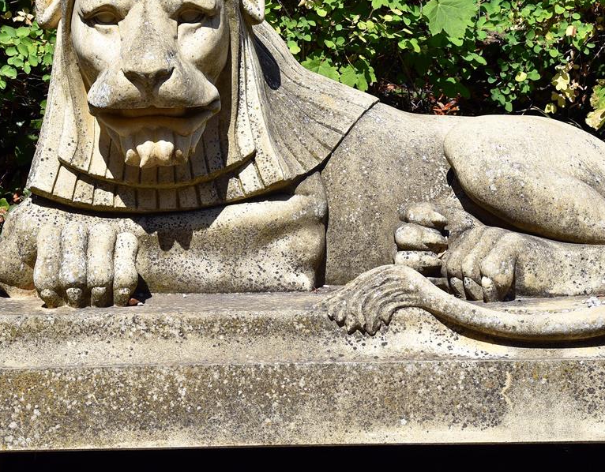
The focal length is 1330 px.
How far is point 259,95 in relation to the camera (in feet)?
13.1

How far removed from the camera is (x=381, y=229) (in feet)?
13.9

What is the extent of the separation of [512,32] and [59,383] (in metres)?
2.74

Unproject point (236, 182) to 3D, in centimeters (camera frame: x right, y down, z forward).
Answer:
(-20, -16, 399)

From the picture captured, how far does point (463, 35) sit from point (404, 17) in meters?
0.25

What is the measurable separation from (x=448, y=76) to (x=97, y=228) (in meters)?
2.23

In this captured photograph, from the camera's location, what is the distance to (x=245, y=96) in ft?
13.0

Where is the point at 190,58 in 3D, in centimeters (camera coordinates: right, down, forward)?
(-31, -50, 370)

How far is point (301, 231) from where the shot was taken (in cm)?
408

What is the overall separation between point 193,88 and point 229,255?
616 mm

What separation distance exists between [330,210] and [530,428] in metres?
0.93

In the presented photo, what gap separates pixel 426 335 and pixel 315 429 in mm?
420

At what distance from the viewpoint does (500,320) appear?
380cm

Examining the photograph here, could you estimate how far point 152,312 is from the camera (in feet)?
12.6

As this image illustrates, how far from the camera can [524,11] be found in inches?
220

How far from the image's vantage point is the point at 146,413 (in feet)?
12.4

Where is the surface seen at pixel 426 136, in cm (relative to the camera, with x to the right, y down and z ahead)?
(40, -32, 428)

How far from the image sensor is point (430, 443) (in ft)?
12.6
